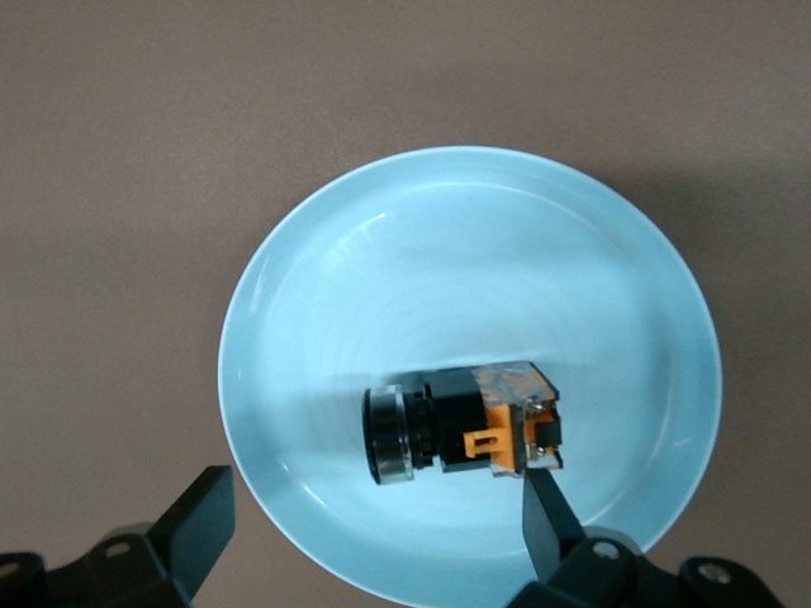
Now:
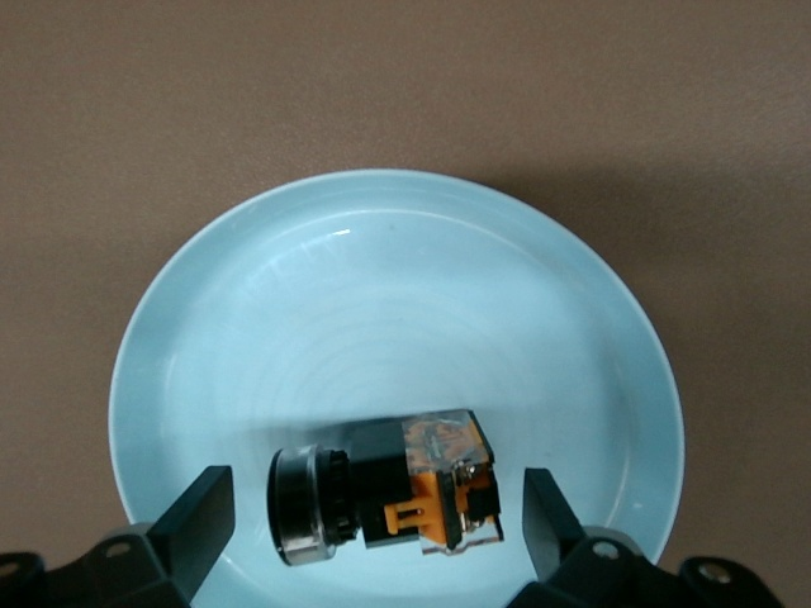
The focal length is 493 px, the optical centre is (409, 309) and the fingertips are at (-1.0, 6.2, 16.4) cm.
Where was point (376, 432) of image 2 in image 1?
[451, 376]
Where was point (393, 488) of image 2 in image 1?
[471, 418]
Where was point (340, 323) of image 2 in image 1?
[420, 282]
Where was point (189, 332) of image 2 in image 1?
[284, 287]
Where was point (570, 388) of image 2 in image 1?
[622, 348]
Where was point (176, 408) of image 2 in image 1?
[272, 353]
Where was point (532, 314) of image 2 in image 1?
[592, 281]
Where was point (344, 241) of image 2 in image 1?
[427, 210]
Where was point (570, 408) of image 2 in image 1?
[620, 365]
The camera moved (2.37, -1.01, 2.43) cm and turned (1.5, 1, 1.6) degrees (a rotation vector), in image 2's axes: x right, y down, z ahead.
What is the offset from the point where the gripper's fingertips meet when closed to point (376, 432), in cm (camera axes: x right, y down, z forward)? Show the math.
In image 1: (451, 376)
Lens distortion: small
Corrected for the turn = (451, 376) rotated by (-1.5, -1, -1.6) degrees = (445, 388)
Disparity in x = 445 - 376 = 69 px
Pixels from centre = 445 - 409 = 36 px
Depth = (focal length * move right - pixels from centre * move ahead) / disparity = (493 * 2.37 - 36 * 2.43) / 69 = (1168.41 - 87.48) / 69 = 1080.93 / 69 = 15.7 cm
Right of the camera = (x - centre x) * depth / focal length = (376 - 409) * 15.7 / 493 = -1.1 cm
Down from the camera = (y - centre y) * depth / focal length = (432 - 309) * 15.7 / 493 = 3.9 cm
From the fingertips = (right, down, depth) - fingertips = (-1.1, 3.9, 15.7) - (-1.0, 6.2, 16.4) = (-0.1, -2.3, -0.7) cm
Would the fingertips close on that exact spot? no
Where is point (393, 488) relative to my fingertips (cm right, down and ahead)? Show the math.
In image 1: (471, 418)
Lens distortion: small
Corrected for the turn = (471, 418) rotated by (-1.5, -1, -1.6) degrees = (466, 430)
Disparity in x = 466 - 393 = 73 px
Pixels from centre = 466 - 409 = 57 px
Depth = (focal length * move right - pixels from centre * move ahead) / disparity = (493 * 2.37 - 57 * 2.43) / 73 = (1168.41 - 138.51) / 73 = 1029.9 / 73 = 14.1 cm
Right of the camera = (x - centre x) * depth / focal length = (393 - 409) * 14.1 / 493 = -0.5 cm
Down from the camera = (y - centre y) * depth / focal length = (488 - 309) * 14.1 / 493 = 5.1 cm
From the fingertips = (right, down, depth) - fingertips = (-0.5, 5.1, 14.1) - (-1.0, 6.2, 16.4) = (0.5, -1.1, -2.3) cm
Would the fingertips close on that exact spot? maybe
